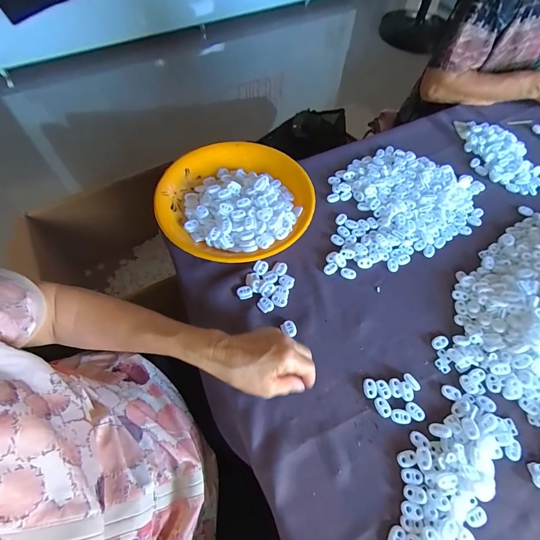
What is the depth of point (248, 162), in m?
0.481
